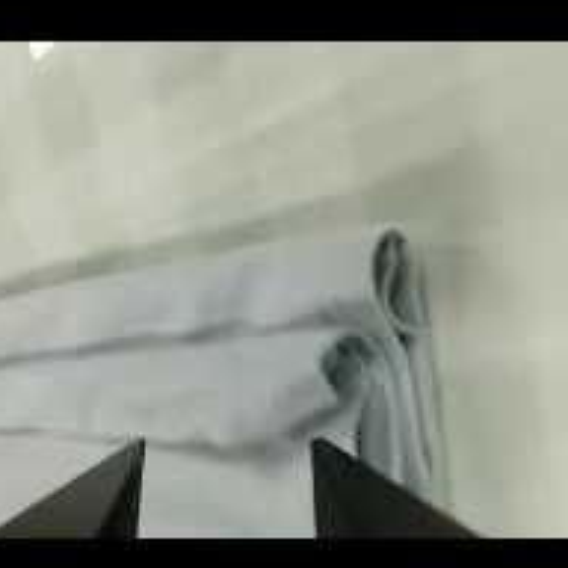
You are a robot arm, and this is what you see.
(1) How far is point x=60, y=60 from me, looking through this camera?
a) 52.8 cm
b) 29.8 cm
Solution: b
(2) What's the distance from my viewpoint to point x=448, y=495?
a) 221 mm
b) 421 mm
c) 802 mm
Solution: a
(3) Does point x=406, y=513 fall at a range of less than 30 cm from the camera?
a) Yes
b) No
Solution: a
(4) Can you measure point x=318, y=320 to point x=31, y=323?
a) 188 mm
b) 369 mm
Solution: a
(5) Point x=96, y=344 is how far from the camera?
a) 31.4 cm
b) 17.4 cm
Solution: a
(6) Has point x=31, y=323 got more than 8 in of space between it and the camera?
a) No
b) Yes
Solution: b
